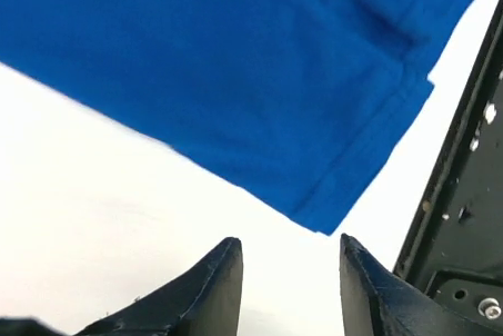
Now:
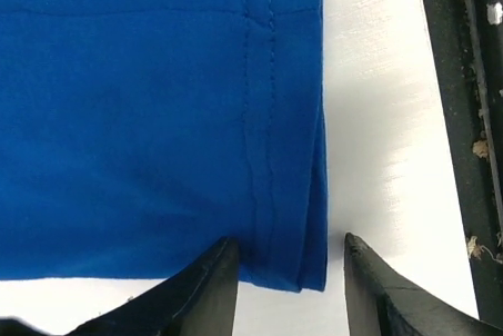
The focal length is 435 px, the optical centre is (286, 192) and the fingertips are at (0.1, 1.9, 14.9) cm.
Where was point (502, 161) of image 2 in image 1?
[437, 215]
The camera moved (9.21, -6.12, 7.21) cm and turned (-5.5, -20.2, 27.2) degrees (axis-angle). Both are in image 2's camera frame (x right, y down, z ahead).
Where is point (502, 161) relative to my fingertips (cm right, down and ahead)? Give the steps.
Same point in image 1: (437, 215)
Lens distortion: small
Corrected for the turn = (437, 215) rotated by (5.5, 20.2, -27.2) degrees = (619, 45)
Parallax in x = 619 - 502 = 117 px
Pixels from centre = 619 - 286 = 333 px
Depth = (focal length · move right - pixels from centre · move ahead) / parallax = (435 · 9.21 - 333 · 7.21) / 117 = (4006.35 - 2400.93) / 117 = 1605.42 / 117 = 13.7 cm
Right of the camera = (x - centre x) · depth / focal length = (502 - 286) · 13.7 / 435 = 6.8 cm
Down from the camera = (y - centre y) · depth / focal length = (161 - 192) · 13.7 / 435 = -1.0 cm
From the fingertips = (right, down, depth) - fingertips = (6.8, -1.0, 13.7) - (0.1, 1.9, 14.9) = (6.7, -2.9, -1.2) cm
Would closing now pinch that exact spot? no
